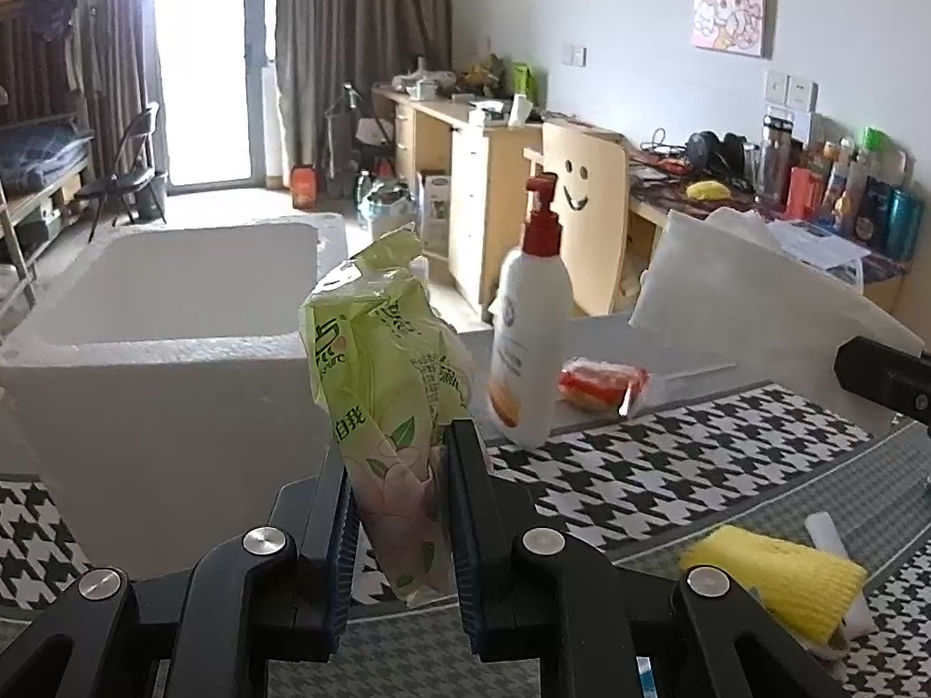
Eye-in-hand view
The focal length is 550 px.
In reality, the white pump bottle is 5.8 cm wide.
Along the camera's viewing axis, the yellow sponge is 22.2 cm out.
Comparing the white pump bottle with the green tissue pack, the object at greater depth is the white pump bottle.
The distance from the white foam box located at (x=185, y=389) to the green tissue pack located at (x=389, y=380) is 13.6 cm.
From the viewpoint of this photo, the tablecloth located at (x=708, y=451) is 38.1 cm away.
